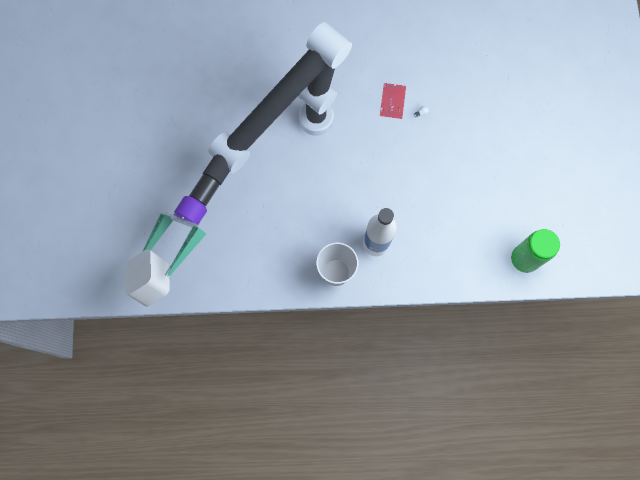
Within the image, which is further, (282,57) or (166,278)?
(282,57)

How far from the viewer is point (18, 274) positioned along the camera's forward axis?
1.617m

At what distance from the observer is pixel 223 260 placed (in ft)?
5.344

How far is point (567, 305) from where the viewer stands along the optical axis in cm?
243.4

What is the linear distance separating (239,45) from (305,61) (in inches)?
15.26

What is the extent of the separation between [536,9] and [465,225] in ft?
1.924

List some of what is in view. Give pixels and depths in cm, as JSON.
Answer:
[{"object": "card", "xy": [393, 100], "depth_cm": 172.6}, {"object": "cup", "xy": [337, 263], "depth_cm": 162.6}]

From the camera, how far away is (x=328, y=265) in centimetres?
162.4

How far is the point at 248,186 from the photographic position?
1.672 m

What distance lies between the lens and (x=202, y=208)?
1524 mm

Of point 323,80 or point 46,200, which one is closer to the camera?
point 323,80

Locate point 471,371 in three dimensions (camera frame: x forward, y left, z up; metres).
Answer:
(2.378, -0.495, -0.430)

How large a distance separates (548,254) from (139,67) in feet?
3.391

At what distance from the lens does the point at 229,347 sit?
2.390 meters

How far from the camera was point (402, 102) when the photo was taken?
5.659 feet

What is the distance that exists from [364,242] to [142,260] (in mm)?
477

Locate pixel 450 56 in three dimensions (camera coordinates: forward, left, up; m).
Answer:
(1.756, -0.315, 0.443)

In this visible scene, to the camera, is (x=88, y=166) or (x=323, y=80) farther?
(x=88, y=166)
